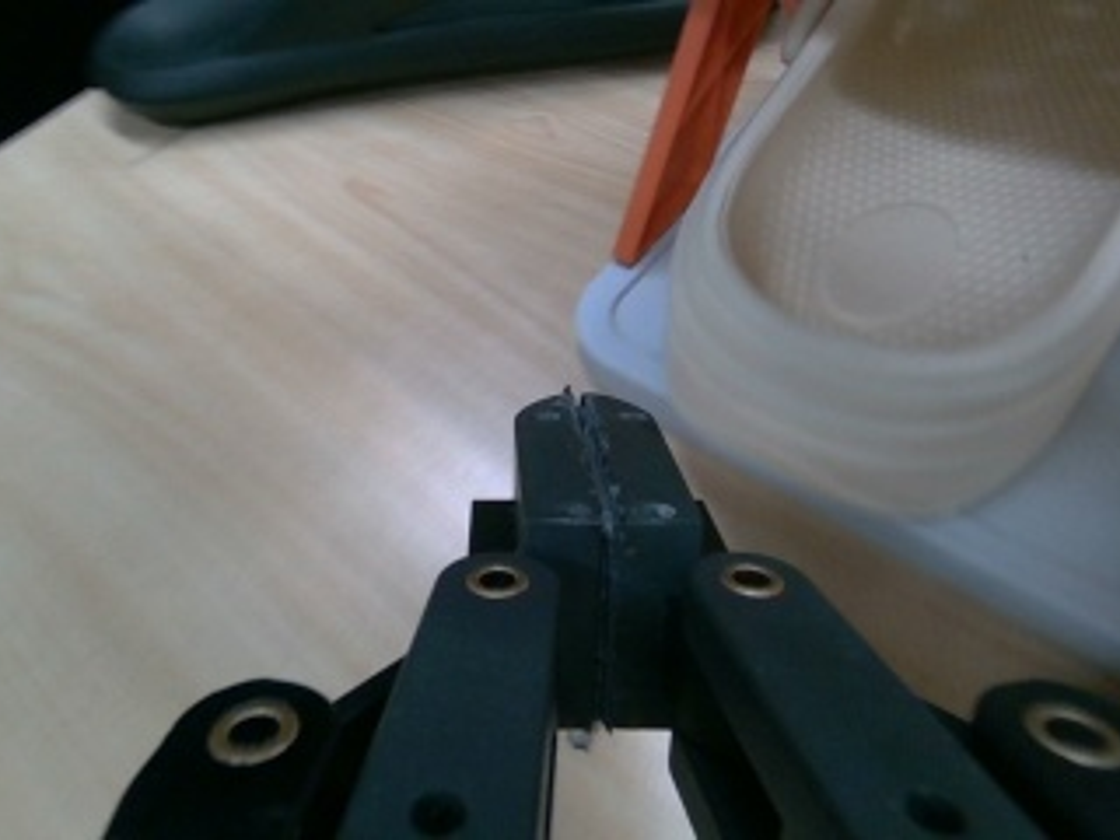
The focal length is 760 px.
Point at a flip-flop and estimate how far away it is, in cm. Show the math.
Pixel: (194, 61)
Endpoints: (92, 61), (582, 61)
Size in pixels = 582 − 92 = 490 px
Actual size ≈ 19.9 cm
Distance = focal length × actual size ÷ size in pixels = 760 × 19.9 ÷ 490 = 30.9 cm
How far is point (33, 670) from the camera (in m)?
0.186
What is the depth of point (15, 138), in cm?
34.3
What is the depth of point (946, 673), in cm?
15.2
